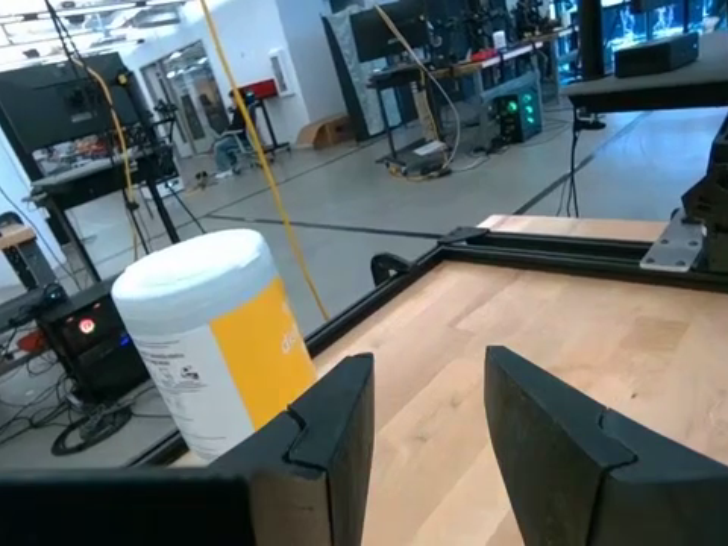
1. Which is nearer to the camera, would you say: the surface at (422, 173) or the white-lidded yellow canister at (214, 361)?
The white-lidded yellow canister at (214, 361).
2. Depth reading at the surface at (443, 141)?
4.75m.
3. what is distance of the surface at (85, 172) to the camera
2.85m.
